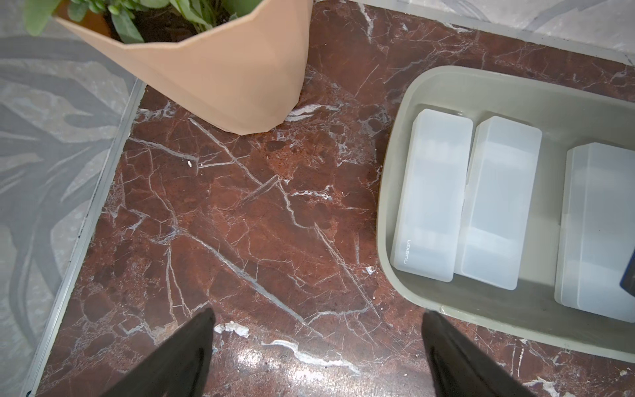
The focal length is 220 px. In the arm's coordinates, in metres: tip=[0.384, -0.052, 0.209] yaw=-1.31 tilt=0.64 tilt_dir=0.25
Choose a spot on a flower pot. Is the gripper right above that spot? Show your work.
Flower pot: at (232, 73)
Going straight down, the gripper lands at: (314, 265)
Offset right in the picture ~ -0.062 m
Offset up in the picture ~ 0.147 m
Picture right, in the arm's axes = (cos(yaw), sin(yaw)) = (cos(-1.31), sin(-1.31)) = (0.258, -0.966)
Picture up, in the arm's axes = (-sin(yaw), cos(yaw)) = (0.966, 0.258)
Move = offset right * picture right + offset up * picture up = -0.062 * (0.258, -0.966) + 0.147 * (0.966, 0.258) = (0.126, 0.098) m
Target = tip + move = (0.384, -0.052) + (0.126, 0.098) = (0.510, 0.046) m
Length of the move = sqrt(0.126**2 + 0.098**2) = 0.160 m
Lined up (within 0.02 m)? 0.160 >= 0.02, so no
